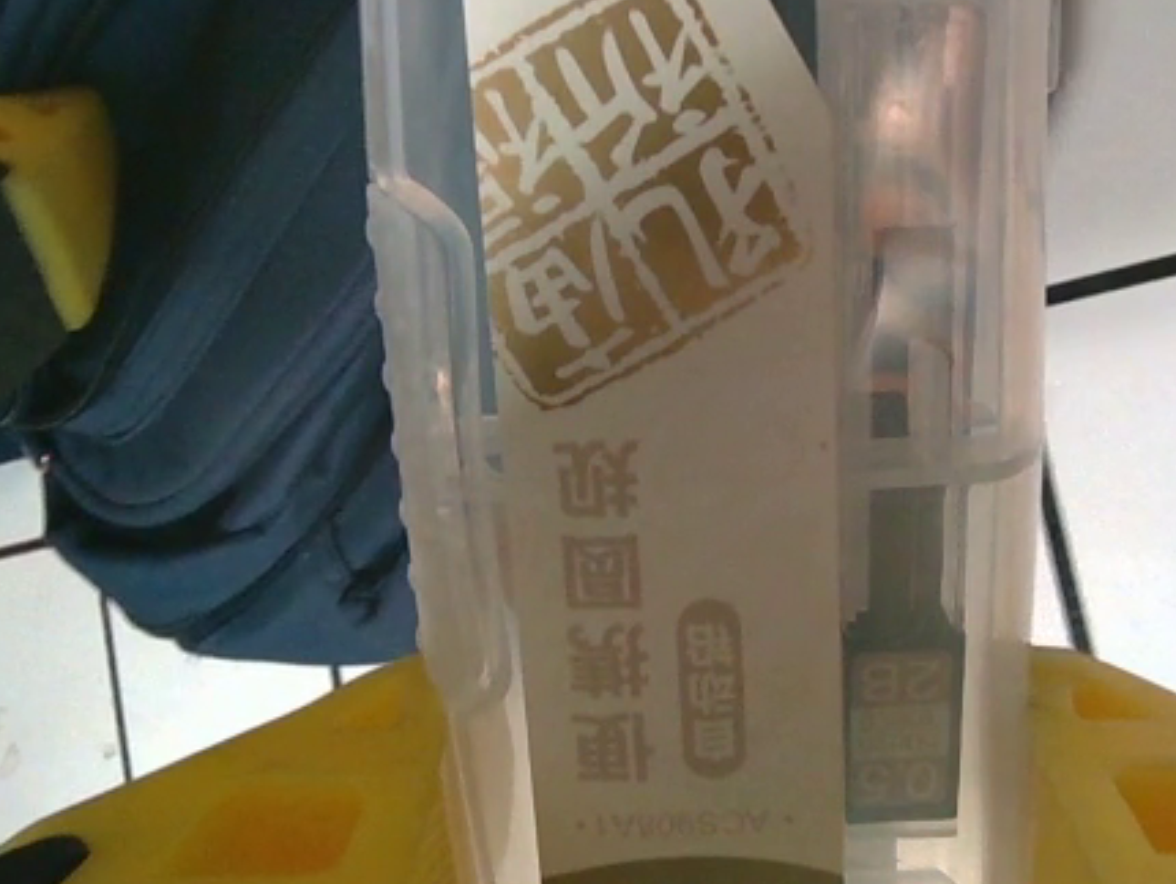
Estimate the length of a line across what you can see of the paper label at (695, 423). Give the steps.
True size ≈ 2.1 cm
Endpoints: (505, 439), (835, 412)
Apparent size = sqrt((835 - 505)^2 + (439 - 412)^2) = 331 px
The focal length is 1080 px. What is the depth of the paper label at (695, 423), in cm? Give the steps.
Depth = focal length * true size / apparent size = 1080 * 2.1 / 331 = 6.9 cm
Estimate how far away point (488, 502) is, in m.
0.069
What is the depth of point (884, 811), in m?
0.066
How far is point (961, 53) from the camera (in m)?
0.070
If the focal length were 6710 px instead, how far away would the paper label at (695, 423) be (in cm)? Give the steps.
Depth = focal length * true size / apparent size = 6710 * 2.1 / 331 = 42.6 cm
